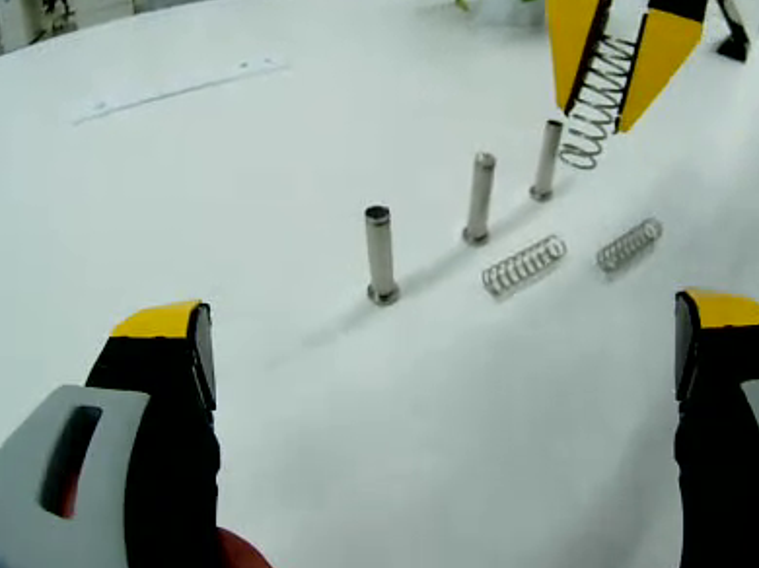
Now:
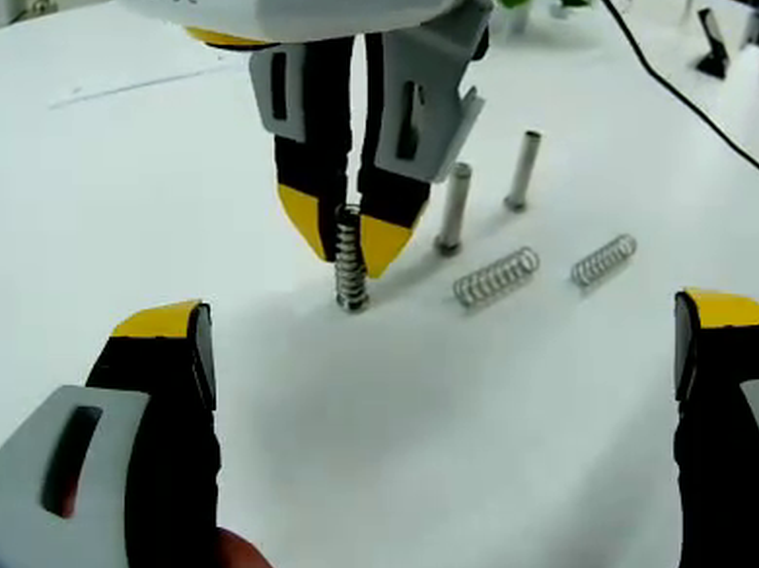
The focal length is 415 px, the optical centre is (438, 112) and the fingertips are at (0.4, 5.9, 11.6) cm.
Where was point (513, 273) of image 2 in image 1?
[541, 260]
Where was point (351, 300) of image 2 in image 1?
[381, 292]
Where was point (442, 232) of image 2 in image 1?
[470, 223]
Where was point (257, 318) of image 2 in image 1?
[289, 313]
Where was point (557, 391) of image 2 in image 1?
[586, 377]
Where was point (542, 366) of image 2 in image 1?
[570, 352]
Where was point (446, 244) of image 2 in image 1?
[474, 234]
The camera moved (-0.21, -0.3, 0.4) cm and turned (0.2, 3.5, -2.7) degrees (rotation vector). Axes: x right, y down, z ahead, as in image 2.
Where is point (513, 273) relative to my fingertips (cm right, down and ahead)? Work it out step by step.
In image 1: (541, 260)
Lens distortion: small
Corrected for the turn = (541, 260) rotated by (-0.2, -3.5, 2.7) degrees = (508, 264)
Shift in y = 264 − 273 = -9 px, too small to triangulate
Depth ≈ 22.2 cm
Right of the camera ≈ 4.3 cm
Down from the camera ≈ 9.2 cm
Offset = (right, down, depth) − fingertips = (4.3, 9.2, 22.2) − (0.4, 5.9, 11.6) = (3.9, 3.3, 10.6) cm
Would closing now pinch that exact spot? no
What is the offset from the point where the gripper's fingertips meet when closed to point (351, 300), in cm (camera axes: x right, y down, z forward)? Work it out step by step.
In image 1: (381, 292)
Lens distortion: too large to triangulate
Depth ≈ 19.0 cm
Right of the camera ≈ -4.4 cm
Down from the camera ≈ 9.5 cm
Offset = (right, down, depth) − fingertips = (-4.4, 9.5, 19.0) − (0.4, 5.9, 11.6) = (-4.8, 3.6, 7.4) cm
Would closing now pinch that exact spot? no
